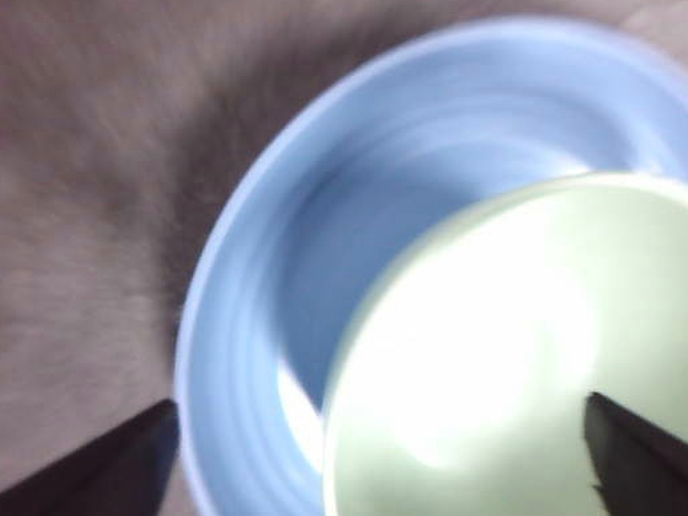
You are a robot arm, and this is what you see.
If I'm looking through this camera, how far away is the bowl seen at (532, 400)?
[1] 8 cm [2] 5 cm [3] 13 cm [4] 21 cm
[4] 21 cm

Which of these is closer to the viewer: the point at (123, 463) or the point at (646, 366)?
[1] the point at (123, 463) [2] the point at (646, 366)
[1] the point at (123, 463)

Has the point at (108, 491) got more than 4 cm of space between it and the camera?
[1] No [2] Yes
[2] Yes

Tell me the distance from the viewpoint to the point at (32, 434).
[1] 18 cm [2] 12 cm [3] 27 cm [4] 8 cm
[1] 18 cm

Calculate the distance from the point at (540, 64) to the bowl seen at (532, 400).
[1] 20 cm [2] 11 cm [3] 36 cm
[2] 11 cm

